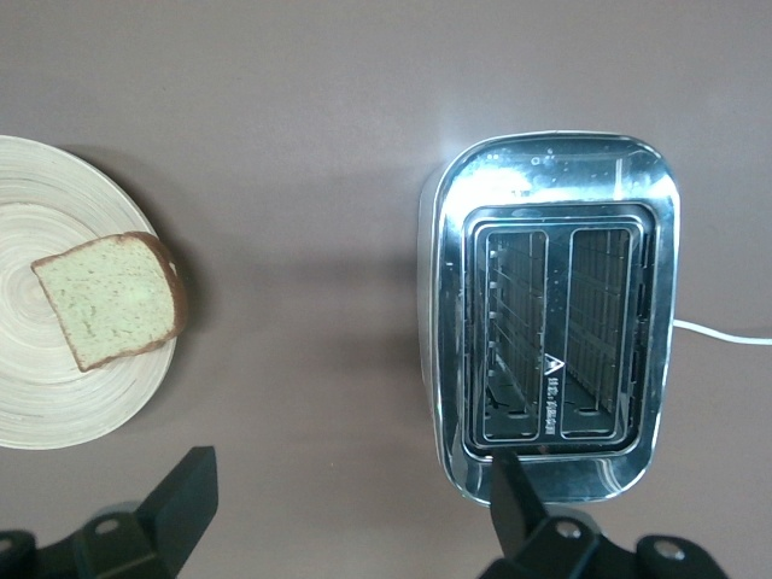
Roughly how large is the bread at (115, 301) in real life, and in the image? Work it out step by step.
Actual size: about 11.1 cm
Edges: (94, 240), (134, 353)
Apparent size = sqrt((134 - 94)^2 + (353 - 240)^2) = 120 px
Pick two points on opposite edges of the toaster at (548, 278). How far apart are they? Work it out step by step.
Actual size: about 24.3 cm
Edges: (548, 133), (548, 501)
Apparent size = 501 - 133 = 368 px
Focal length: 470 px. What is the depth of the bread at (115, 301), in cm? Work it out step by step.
Depth = focal length * actual size / apparent size = 470 * 11.1 / 120 = 43.5 cm
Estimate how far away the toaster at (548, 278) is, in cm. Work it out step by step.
Depth = focal length * actual size / apparent size = 470 * 24.3 / 368 = 31.0 cm
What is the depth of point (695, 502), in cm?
52.5
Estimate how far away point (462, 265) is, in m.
0.289
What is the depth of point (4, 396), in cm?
47.9
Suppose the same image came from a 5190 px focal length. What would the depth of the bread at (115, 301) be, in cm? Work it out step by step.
Depth = focal length * actual size / apparent size = 5190 * 11.1 / 120 = 480.1 cm
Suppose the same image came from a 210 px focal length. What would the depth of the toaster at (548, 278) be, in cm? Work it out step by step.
Depth = focal length * actual size / apparent size = 210 * 24.3 / 368 = 13.9 cm
